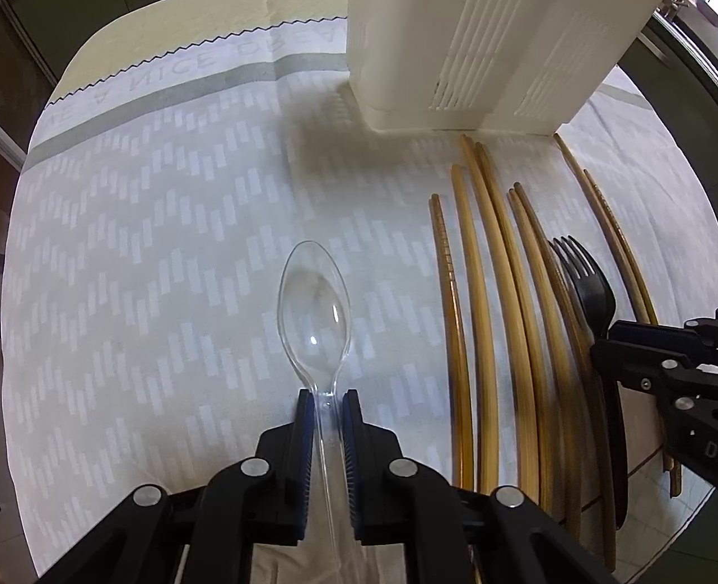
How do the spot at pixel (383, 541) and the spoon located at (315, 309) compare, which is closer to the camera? the spot at pixel (383, 541)
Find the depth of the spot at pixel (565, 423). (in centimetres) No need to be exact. 13 centimetres
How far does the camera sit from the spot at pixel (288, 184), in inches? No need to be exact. 6 inches
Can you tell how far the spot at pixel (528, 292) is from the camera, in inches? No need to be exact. 6 inches
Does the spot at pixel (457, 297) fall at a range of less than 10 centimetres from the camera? no
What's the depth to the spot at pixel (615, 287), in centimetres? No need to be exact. 16 centimetres
